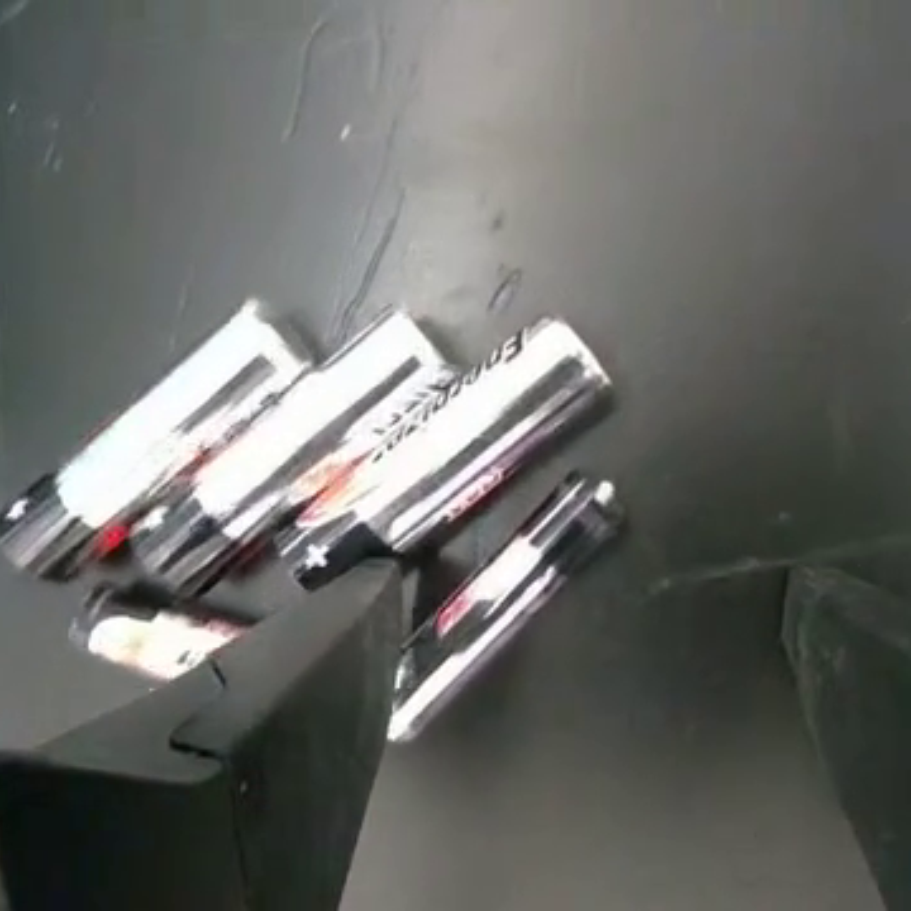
Which side of the silver battery seen at (246,365) needs a block so the dark battery seen at (578,517) can't slide sideways into it, right or left, from the camera's view?
=> right
From the wrist camera's view, on which side of the gripper, right or left, could another object sit without sharing the silver battery seen at (246,365)'s side?
=> right
Cropping slivers off the image's lower edge, which object is lost sooner, the dark battery seen at (578,517) or the silver battery seen at (246,365)?
=> the dark battery
